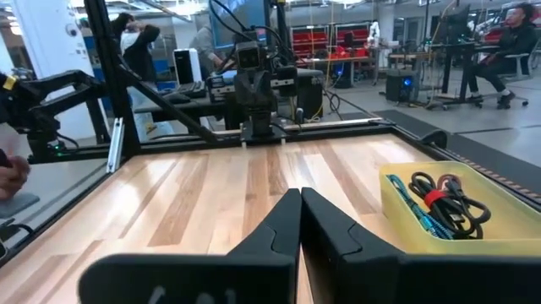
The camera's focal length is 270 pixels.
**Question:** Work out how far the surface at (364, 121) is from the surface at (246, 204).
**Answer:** ~21.3 inches

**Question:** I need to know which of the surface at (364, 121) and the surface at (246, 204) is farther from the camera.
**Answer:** the surface at (364, 121)

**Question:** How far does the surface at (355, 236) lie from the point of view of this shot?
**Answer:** ~2.6 inches

